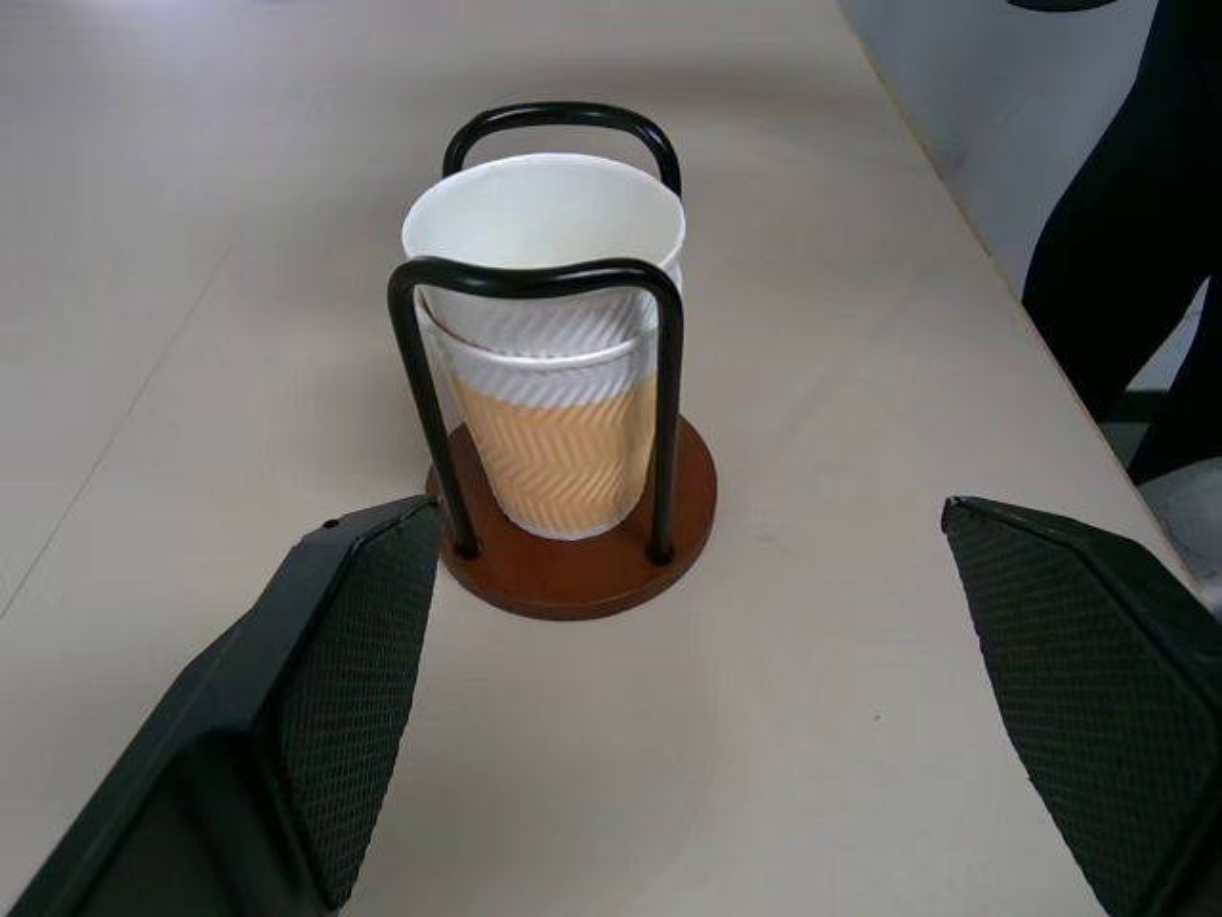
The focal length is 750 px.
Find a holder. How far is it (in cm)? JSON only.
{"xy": [537, 577], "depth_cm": 23.9}
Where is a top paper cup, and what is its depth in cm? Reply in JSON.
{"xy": [541, 209], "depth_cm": 21.6}
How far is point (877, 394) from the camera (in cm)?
30.4
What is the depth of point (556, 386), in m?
0.190
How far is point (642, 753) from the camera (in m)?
0.221
